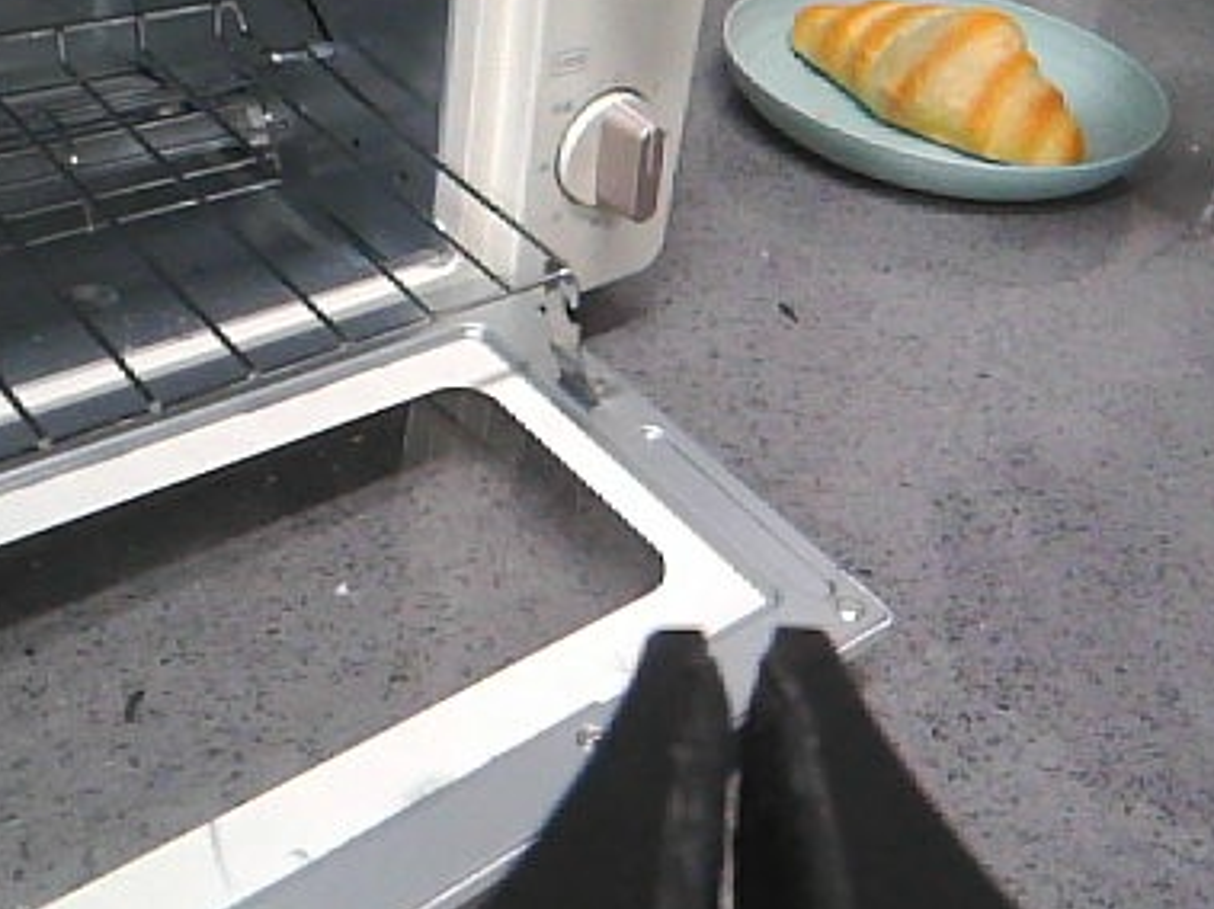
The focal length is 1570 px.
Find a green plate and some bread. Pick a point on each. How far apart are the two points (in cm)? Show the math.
Green plate: pixel (1116, 100), depth ≈ 71.3 cm
Bread: pixel (946, 72), depth ≈ 66.3 cm
Offset in the image plane ≈ 8.3 cm
Depth offset = 71.3 - 66.3 = 5.0 cm
Total distance = √(offset in the image plane² + depth offset²) = √(8.3² + 5.0²) = 9.7 cm
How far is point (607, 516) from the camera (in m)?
0.407
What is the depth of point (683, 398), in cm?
49.8
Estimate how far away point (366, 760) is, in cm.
32.1
